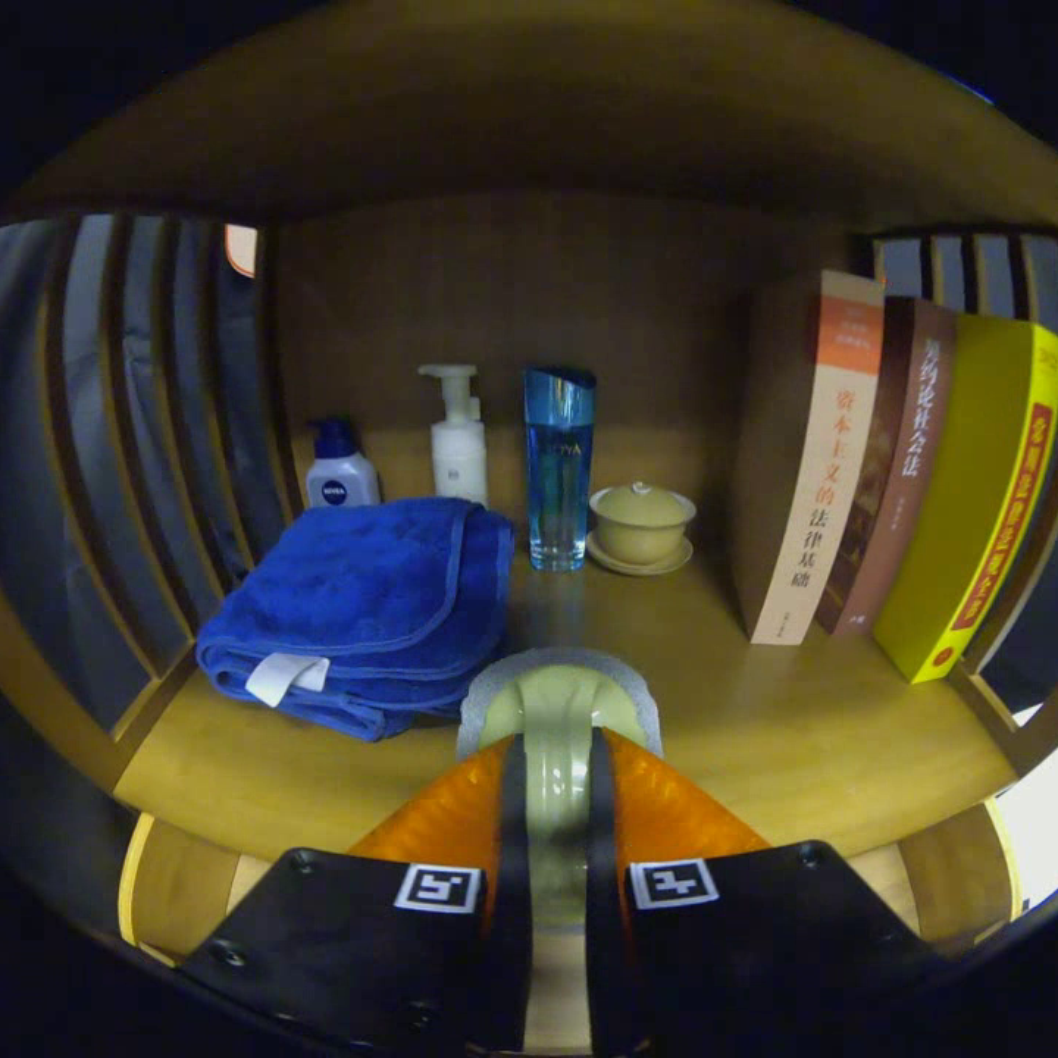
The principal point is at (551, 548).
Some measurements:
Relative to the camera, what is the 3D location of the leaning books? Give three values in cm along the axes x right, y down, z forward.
(21.9, -5.7, 25.1)
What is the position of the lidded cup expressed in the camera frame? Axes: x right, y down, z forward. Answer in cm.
(7.1, -2.1, 37.2)
